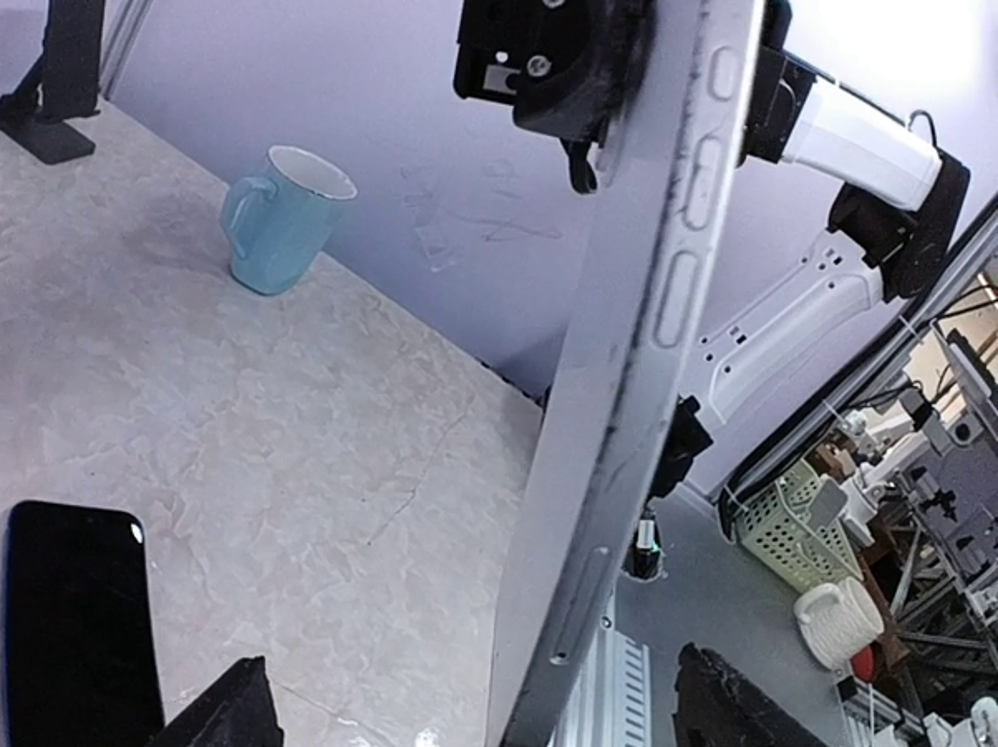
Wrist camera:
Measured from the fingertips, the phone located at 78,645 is 20.7 centimetres away.
